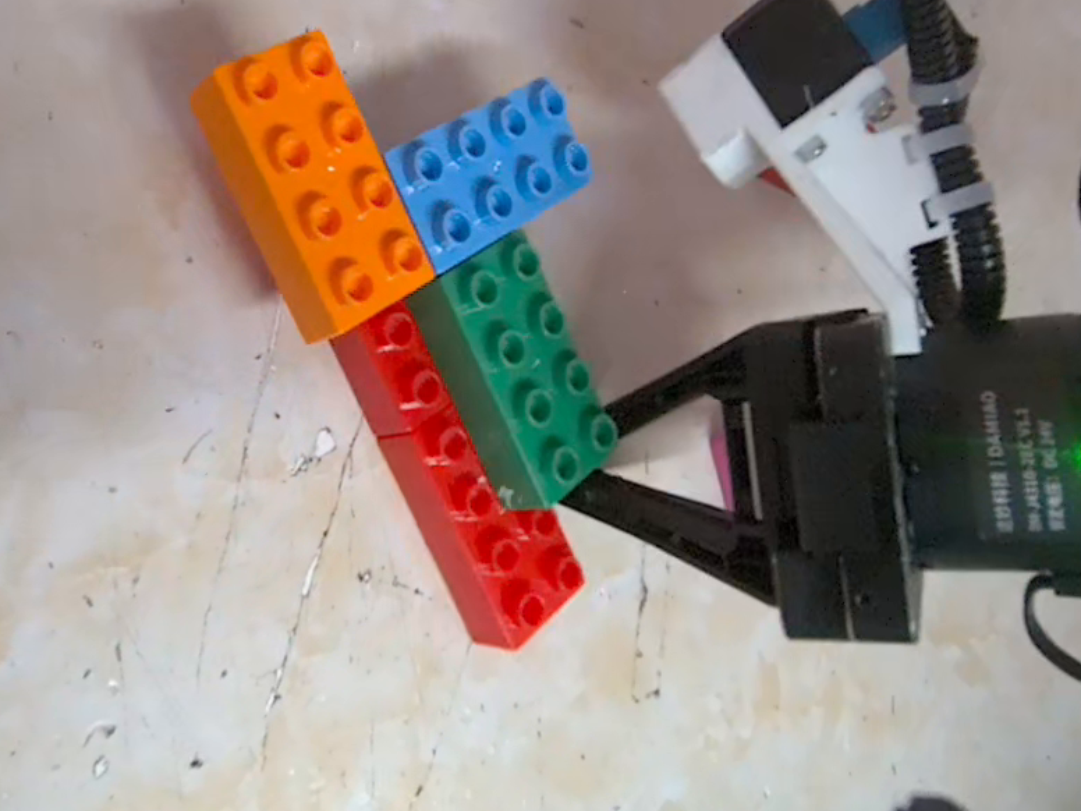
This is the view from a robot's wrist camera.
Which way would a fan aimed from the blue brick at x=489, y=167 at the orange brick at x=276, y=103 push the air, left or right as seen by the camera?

left

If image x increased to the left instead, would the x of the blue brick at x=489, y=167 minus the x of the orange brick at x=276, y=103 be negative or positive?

negative

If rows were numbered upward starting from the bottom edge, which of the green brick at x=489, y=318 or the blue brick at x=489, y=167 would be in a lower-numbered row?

the green brick

